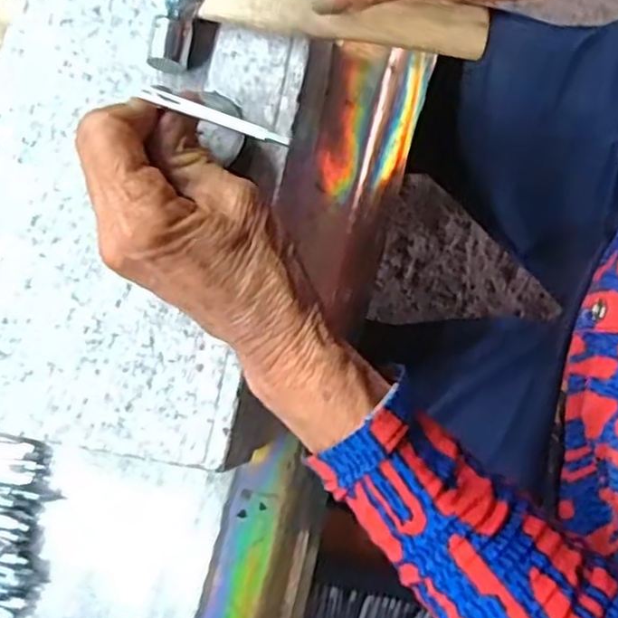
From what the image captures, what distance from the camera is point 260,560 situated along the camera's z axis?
0.395 metres

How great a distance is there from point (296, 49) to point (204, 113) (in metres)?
0.092

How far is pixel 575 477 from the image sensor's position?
37.7 centimetres

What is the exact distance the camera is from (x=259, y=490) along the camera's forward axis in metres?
0.391

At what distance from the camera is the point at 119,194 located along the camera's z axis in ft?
0.811

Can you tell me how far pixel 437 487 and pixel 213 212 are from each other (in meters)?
0.134

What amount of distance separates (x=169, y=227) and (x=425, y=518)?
0.144m

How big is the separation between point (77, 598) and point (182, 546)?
0.059 m

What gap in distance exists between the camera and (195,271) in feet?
0.844

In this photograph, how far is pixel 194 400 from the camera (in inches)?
12.42

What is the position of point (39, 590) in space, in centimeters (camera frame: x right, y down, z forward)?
(-13.4, 14.2, 39.0)

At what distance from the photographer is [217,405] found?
315 mm

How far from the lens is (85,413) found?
1.046 ft

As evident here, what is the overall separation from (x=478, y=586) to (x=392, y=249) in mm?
710

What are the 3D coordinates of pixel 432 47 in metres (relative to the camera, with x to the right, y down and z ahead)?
(0.058, -0.121, 0.313)

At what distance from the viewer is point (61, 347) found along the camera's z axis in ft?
1.062

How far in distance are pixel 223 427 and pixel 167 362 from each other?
3.7 cm

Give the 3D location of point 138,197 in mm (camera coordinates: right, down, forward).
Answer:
(-56, -39, 246)
